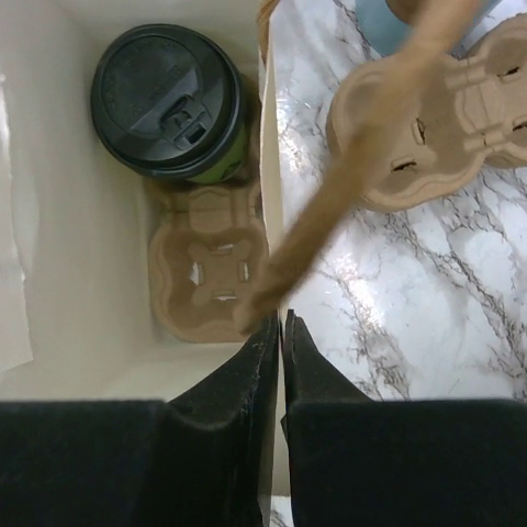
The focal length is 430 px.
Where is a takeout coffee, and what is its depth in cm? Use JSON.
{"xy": [170, 100], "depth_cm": 24.3}
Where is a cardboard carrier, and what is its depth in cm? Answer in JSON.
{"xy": [208, 258], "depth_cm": 35.8}
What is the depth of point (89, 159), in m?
0.254
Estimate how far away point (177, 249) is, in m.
0.349
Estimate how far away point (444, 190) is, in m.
0.314
